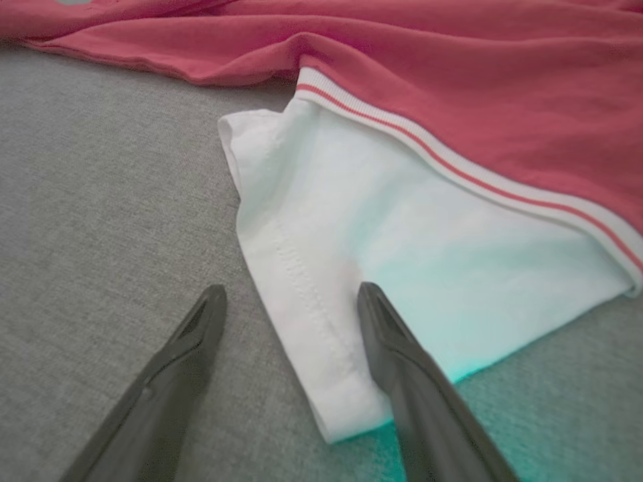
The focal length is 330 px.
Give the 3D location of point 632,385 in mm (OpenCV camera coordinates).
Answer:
(90, 42, 98)

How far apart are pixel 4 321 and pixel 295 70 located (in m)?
0.15

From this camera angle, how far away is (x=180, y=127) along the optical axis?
0.478 ft

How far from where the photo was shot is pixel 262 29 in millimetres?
166

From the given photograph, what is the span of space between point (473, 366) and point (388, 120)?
0.10 meters

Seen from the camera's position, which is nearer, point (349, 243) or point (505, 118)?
point (349, 243)

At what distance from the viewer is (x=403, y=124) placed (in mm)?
146

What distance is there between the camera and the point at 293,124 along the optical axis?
5.42 inches

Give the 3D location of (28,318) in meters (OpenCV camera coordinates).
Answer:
(-0.085, 0.022, 0.084)

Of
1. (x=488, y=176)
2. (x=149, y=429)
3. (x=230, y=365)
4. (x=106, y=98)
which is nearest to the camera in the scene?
(x=149, y=429)

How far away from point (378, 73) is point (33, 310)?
16.0 cm

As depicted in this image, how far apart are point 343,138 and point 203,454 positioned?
0.12 metres

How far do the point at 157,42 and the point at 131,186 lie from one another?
104mm

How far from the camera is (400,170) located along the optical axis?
0.437 feet

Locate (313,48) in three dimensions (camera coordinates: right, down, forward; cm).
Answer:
(-0.4, -8.7, 15.7)

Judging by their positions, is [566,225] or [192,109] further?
[192,109]

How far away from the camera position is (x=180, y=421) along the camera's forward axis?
0.224 ft

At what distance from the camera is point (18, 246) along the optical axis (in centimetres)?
9.8

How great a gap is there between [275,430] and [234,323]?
0.03 meters

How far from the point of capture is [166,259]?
10.2 cm

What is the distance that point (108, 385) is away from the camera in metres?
0.08

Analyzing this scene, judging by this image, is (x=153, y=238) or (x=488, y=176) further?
(x=488, y=176)

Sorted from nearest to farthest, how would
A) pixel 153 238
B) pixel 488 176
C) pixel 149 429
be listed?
pixel 149 429, pixel 153 238, pixel 488 176
